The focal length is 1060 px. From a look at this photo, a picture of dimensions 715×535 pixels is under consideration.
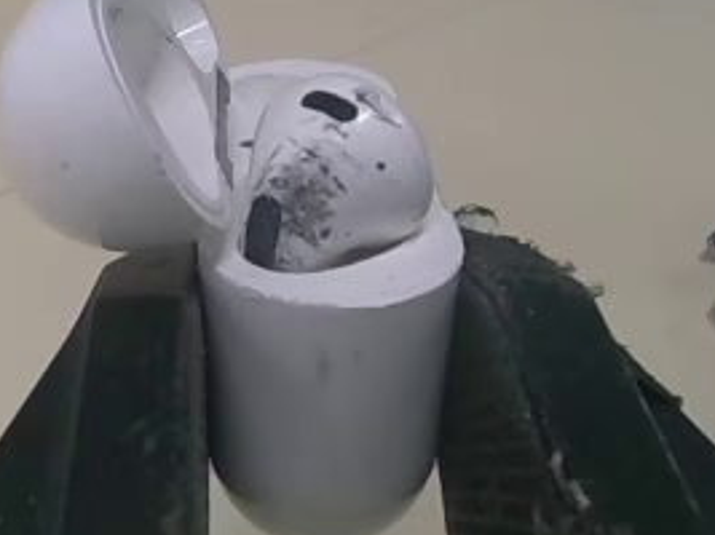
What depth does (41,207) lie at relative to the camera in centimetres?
7.6

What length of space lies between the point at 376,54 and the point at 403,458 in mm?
393

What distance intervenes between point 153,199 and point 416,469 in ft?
0.099

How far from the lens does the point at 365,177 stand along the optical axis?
7.6 cm

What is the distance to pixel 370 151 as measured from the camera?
7.7 centimetres

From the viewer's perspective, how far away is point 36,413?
0.067m

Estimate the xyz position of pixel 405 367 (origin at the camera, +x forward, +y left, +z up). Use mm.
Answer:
(78, -3, -7)

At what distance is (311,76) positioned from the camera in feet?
0.267

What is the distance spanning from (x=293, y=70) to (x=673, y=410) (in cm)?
3.8

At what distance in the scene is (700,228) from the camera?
335 millimetres

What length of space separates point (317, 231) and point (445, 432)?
0.068ft

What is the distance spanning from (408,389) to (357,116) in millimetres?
20

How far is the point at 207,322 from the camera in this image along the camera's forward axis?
0.078m

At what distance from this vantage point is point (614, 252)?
12.56 inches

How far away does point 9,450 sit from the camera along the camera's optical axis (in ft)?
0.214

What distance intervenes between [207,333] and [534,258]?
0.085 feet

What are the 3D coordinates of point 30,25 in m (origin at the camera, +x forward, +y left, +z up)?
(0.073, 0.023, 0.017)

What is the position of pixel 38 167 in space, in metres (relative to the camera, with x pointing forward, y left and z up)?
(0.073, 0.023, 0.007)
